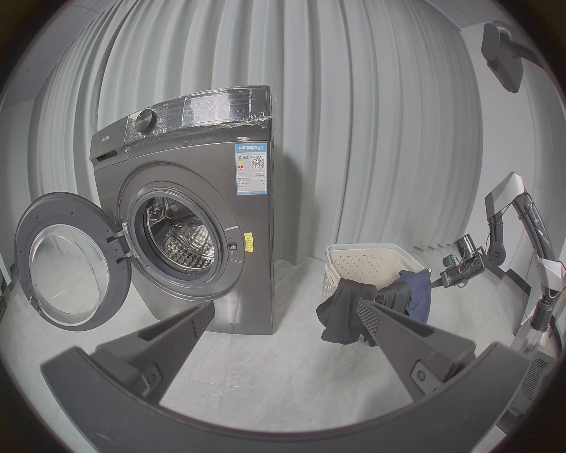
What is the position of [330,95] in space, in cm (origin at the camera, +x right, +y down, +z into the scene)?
(26.9, -74.4, 69.0)

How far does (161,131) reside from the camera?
0.828ft

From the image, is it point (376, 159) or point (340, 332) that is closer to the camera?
point (340, 332)

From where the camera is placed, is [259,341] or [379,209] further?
[379,209]

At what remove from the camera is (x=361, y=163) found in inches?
32.73

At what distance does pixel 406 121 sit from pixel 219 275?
1.388 meters

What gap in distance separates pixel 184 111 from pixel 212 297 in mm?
533

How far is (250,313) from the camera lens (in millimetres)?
498

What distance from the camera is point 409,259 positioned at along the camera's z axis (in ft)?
1.742

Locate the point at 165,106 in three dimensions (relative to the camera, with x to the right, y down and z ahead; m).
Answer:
(-0.269, -0.273, 0.237)

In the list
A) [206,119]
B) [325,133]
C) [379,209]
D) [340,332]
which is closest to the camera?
[206,119]

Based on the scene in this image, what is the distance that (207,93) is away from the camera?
0.240 metres

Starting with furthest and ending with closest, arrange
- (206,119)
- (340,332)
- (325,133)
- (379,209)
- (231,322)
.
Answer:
(379,209)
(325,133)
(231,322)
(340,332)
(206,119)

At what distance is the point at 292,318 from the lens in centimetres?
66.7

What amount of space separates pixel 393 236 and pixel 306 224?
29.26 inches

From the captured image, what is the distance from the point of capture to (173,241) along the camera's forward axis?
0.660 m

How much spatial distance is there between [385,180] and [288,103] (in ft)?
2.529

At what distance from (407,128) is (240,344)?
5.177 feet

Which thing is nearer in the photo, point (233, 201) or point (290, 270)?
point (233, 201)

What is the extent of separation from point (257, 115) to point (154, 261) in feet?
1.809

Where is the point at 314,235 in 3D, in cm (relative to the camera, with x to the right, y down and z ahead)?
(22.0, 6.9, 106.2)

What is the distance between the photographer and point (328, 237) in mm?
1004

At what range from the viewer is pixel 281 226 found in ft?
3.263
